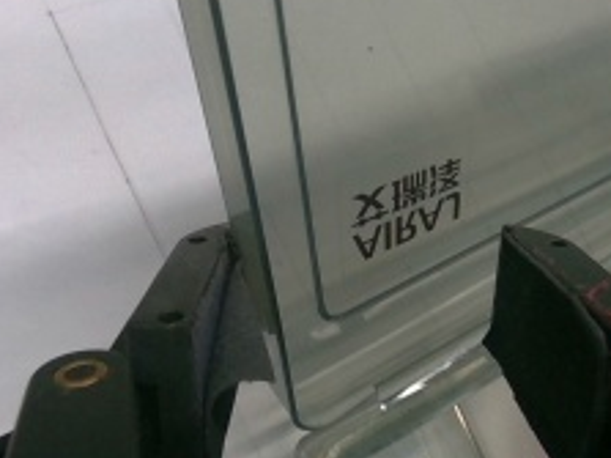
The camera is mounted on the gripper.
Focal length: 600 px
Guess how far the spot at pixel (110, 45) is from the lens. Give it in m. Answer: Close to 0.164 meters.
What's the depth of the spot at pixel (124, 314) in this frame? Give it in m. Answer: About 0.147 meters.
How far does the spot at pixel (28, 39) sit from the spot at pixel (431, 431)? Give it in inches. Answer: The distance is about 5.9 inches.
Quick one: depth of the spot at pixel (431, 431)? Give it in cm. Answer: The spot at pixel (431, 431) sits about 16.0 centimeters away.
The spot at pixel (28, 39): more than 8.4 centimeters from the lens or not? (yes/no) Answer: Yes.
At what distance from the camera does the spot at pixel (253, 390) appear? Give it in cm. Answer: 15.1 centimeters from the camera.
